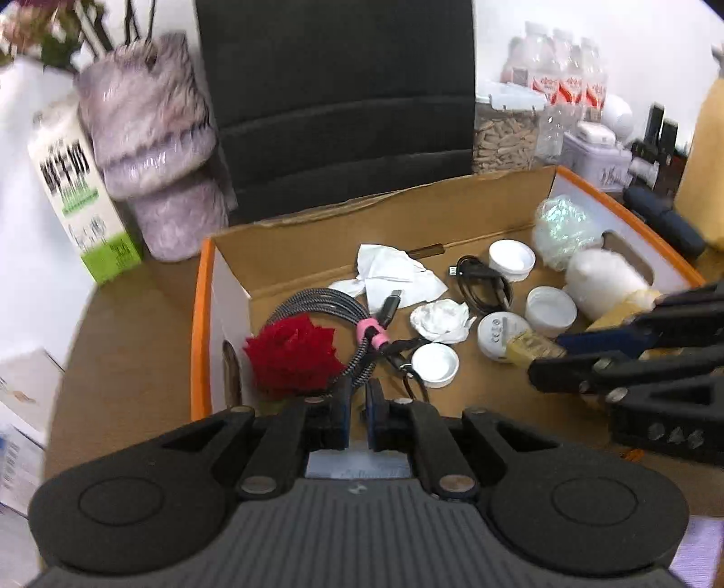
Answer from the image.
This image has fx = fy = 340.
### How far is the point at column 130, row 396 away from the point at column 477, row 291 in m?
0.290

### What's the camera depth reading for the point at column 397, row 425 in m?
0.093

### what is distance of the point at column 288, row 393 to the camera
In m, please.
0.192

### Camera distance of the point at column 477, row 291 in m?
0.249

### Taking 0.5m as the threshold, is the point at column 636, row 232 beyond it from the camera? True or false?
False

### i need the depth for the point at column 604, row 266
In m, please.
0.201

